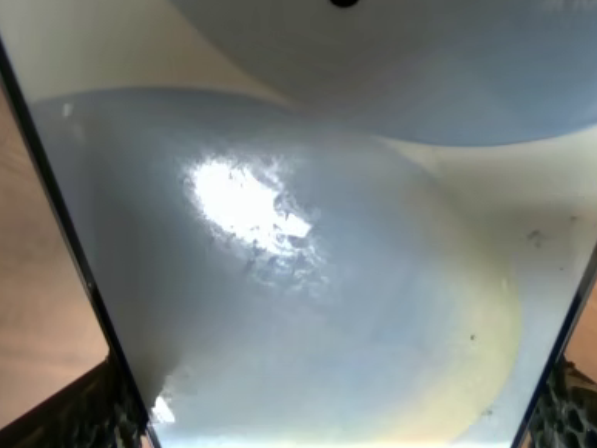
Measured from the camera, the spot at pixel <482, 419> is 9.5cm away.
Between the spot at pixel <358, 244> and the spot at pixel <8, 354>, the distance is 17.2cm.
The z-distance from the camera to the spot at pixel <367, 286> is 7.8cm.
